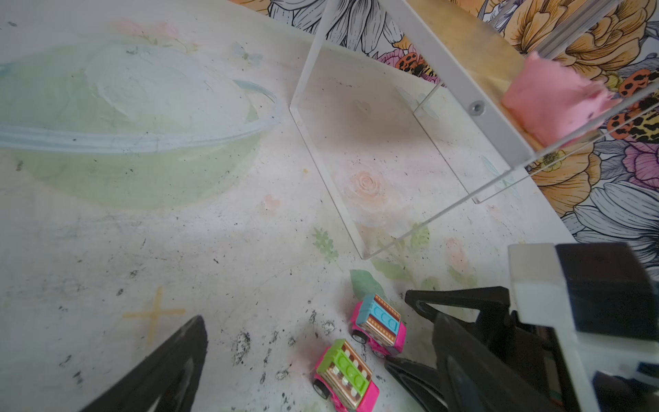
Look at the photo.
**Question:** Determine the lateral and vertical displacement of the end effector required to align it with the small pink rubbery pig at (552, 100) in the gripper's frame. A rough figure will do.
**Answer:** Right 12 cm, then up 8 cm.

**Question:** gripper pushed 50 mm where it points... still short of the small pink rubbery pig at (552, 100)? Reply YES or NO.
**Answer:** YES.

